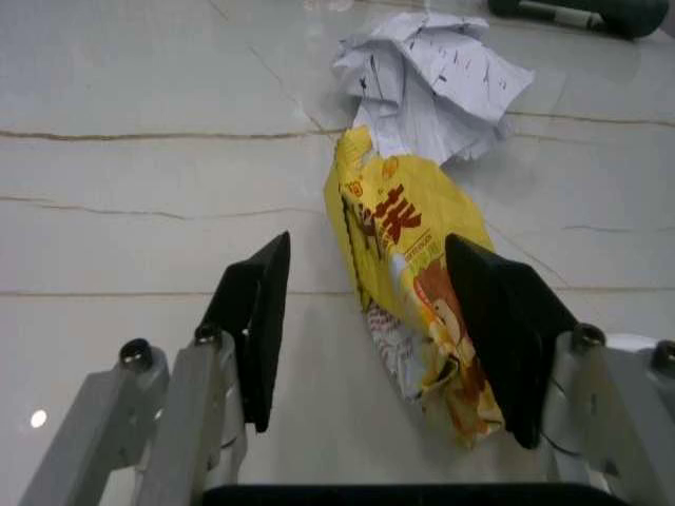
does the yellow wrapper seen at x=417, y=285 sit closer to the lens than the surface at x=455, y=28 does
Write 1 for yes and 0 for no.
1

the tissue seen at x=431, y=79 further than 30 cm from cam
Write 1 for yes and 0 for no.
0

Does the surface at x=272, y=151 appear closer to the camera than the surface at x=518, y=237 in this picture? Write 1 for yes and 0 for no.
0

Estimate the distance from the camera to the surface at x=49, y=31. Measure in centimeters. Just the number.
27.9

